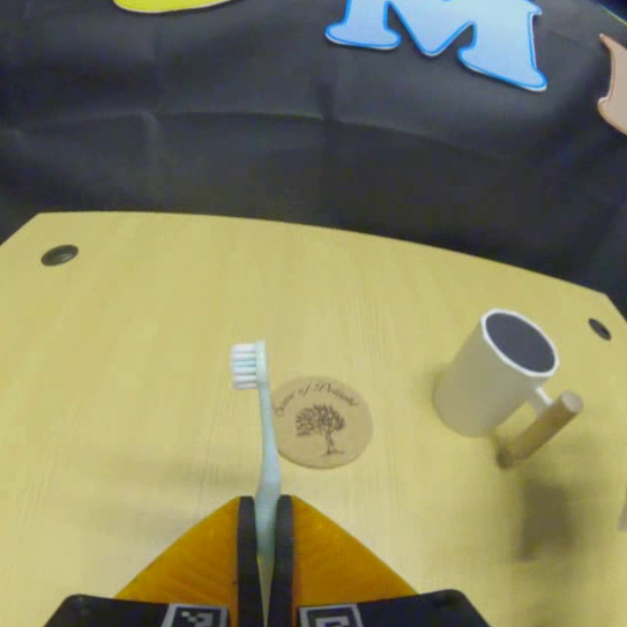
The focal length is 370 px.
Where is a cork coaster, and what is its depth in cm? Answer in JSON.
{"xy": [325, 425], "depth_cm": 33.0}
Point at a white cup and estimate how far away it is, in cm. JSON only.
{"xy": [504, 364], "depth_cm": 26.5}
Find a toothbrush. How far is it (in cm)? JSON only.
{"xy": [247, 352], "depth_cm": 16.6}
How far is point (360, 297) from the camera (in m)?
0.471
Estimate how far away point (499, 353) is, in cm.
26.8
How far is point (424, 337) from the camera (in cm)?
42.3
